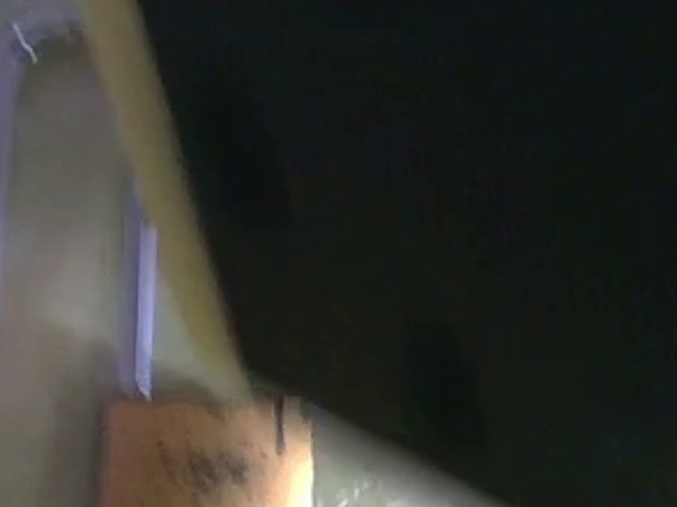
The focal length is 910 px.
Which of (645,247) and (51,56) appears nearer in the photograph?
(645,247)

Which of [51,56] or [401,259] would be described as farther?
[51,56]

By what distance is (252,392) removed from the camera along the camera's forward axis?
6.1 centimetres

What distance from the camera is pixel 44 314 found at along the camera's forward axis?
124 mm

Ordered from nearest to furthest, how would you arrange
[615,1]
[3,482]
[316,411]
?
1. [615,1]
2. [316,411]
3. [3,482]

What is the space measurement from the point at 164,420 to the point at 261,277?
0.07 meters

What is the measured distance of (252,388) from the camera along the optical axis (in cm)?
6.1

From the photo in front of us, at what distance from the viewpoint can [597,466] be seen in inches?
1.88

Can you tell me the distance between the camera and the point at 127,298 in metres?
0.13

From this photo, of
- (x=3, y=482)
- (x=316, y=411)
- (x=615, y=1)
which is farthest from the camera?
(x=3, y=482)

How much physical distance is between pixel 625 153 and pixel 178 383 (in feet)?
0.33

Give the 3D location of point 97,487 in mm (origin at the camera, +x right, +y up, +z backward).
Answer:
(-33, -32, -122)

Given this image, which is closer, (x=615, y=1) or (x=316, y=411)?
(x=615, y=1)

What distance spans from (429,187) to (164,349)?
9.1 cm

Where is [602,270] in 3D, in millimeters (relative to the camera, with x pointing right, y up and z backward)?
(12, -1, -42)

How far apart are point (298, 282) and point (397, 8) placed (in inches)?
0.70

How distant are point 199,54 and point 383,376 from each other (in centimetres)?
2.1

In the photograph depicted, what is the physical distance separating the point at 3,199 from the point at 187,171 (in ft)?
0.26

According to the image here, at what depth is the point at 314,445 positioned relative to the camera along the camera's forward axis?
5.36 inches

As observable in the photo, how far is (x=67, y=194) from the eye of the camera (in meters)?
0.13

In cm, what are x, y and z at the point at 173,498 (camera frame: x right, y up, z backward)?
(-2.1, -3.2, -11.4)

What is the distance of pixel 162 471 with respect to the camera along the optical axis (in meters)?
0.11

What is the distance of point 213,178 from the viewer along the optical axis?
0.175ft
